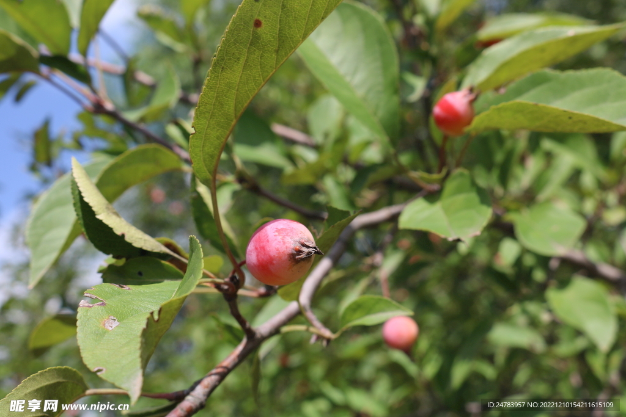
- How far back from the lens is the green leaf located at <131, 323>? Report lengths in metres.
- 0.112 meters
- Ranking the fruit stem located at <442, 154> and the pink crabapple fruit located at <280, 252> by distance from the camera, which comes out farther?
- the fruit stem
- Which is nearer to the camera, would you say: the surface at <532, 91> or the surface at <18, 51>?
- the surface at <532, 91>
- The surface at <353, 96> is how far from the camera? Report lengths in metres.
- 0.188 meters
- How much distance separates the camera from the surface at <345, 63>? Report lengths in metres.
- 0.192 meters
